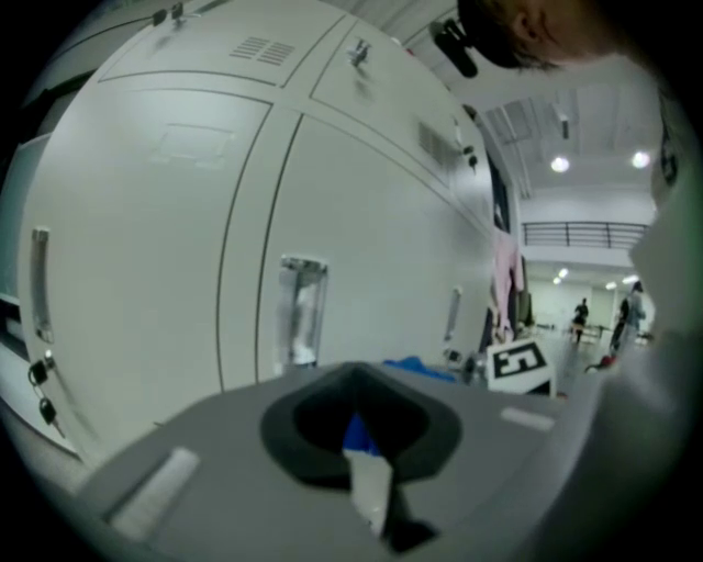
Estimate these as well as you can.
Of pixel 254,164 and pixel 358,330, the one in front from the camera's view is pixel 254,164.
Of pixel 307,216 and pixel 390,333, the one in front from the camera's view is pixel 307,216.
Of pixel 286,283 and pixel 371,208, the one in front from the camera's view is pixel 286,283.
